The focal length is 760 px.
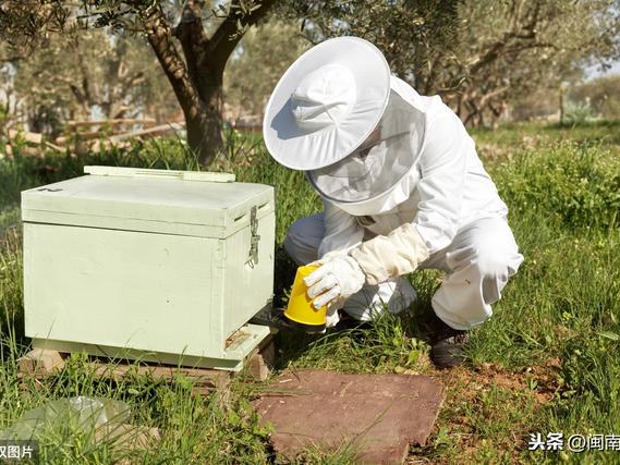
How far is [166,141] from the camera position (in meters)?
7.24

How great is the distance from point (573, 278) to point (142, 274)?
1913 mm

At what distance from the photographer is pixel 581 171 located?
185 inches

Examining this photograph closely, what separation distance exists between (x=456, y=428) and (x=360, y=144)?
97 centimetres

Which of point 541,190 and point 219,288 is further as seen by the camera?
point 541,190

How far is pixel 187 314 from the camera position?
2297mm

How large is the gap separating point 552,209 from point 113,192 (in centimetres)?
280

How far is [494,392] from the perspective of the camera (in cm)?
257

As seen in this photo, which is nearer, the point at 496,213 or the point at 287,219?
the point at 496,213

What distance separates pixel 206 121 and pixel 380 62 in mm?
2395

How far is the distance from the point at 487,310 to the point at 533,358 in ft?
0.94

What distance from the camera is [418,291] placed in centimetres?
325

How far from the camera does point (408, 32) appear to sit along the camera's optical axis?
14.7 feet

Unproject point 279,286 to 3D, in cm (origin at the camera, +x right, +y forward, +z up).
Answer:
(-13, 336, -24)

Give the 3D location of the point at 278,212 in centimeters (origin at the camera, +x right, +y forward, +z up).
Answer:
(-16, 382, 10)

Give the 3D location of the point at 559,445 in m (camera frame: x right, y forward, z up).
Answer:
(0.72, 2.21, -0.62)

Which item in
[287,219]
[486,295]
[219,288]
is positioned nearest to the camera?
[219,288]

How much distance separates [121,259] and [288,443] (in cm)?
75

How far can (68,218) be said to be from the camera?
91.1 inches

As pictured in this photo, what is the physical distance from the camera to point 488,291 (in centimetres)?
279

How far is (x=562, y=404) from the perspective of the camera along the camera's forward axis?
2448 mm

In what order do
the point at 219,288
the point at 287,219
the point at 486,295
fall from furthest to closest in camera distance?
the point at 287,219
the point at 486,295
the point at 219,288
